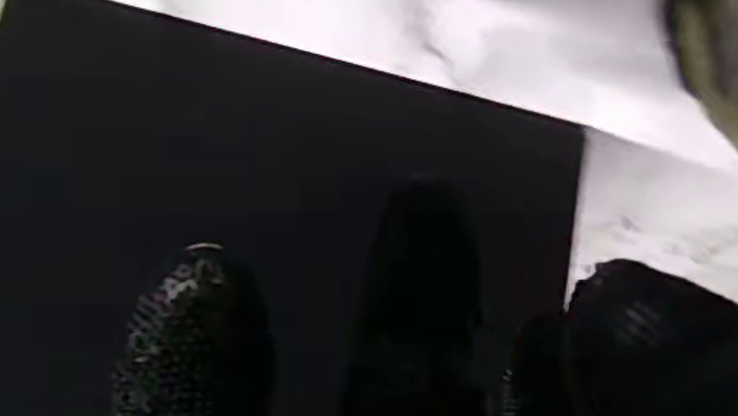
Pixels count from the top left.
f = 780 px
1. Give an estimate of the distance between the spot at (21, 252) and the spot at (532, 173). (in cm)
Somewhere around 11.8 cm.
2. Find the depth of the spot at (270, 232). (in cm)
It's roughly 19.4 cm from the lens.
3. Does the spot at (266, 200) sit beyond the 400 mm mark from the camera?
No.
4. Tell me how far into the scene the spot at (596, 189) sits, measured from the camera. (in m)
Depth: 0.268 m.
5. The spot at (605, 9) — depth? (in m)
0.151 m.
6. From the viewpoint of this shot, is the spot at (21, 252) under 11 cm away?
No.
